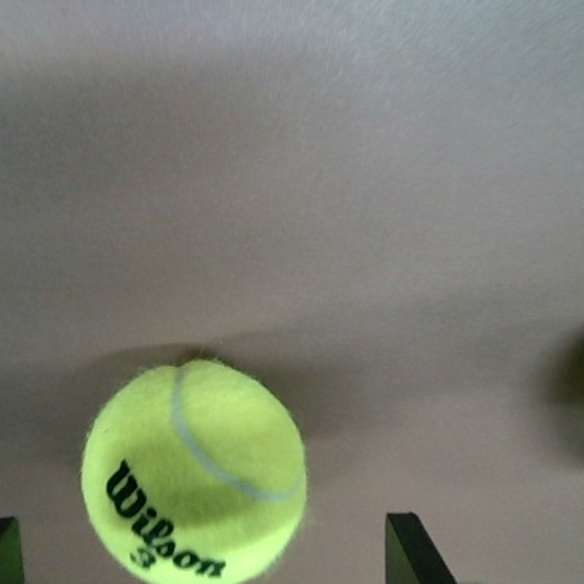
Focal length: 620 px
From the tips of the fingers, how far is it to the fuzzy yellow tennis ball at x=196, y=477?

about 1.5 cm

